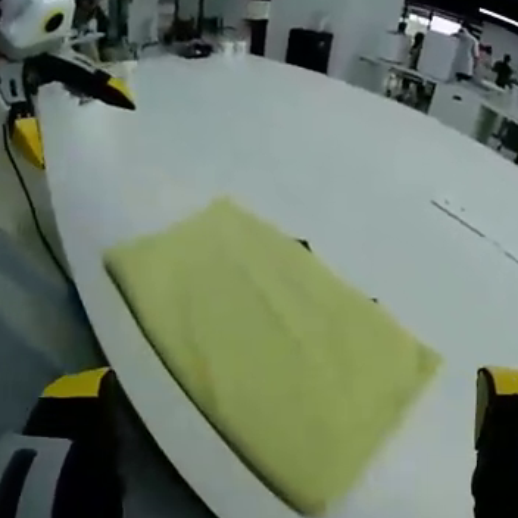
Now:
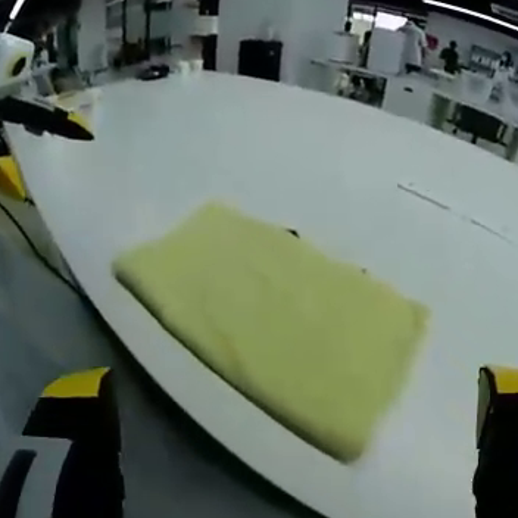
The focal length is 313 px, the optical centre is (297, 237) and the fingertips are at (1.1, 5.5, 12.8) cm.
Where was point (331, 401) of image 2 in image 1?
[305, 448]
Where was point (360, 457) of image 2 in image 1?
[326, 513]
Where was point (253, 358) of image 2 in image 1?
[227, 384]
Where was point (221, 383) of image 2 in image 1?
[190, 406]
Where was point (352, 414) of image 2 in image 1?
[324, 466]
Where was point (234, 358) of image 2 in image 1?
[207, 380]
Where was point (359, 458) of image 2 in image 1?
[324, 514]
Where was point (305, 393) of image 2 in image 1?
[277, 435]
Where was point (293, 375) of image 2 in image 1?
[268, 413]
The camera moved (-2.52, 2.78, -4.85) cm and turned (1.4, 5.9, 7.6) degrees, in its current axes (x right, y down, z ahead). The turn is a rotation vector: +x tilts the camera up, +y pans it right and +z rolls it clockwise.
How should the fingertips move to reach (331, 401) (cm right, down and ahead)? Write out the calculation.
Match in image 1: (305, 448)
Lens distortion: too large to triangulate
Depth ≈ 26.1 cm
Right of the camera ≈ 3.2 cm
Down from the camera ≈ 15.2 cm
From the fingertips = (right, down, depth) − fingertips = (3.2, 15.2, 26.1) − (1.1, 5.5, 12.8) = (2.1, 9.7, 13.3) cm
Is that point where the fingertips would close? no
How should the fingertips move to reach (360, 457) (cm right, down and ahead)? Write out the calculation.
Match in image 1: (326, 513)
Lens distortion: too large to triangulate
Depth ≈ 22.1 cm
Right of the camera ≈ 5.6 cm
Down from the camera ≈ 19.3 cm
From the fingertips = (right, down, depth) − fingertips = (5.6, 19.3, 22.1) − (1.1, 5.5, 12.8) = (4.5, 13.8, 9.3) cm
Is that point where the fingertips would close? no
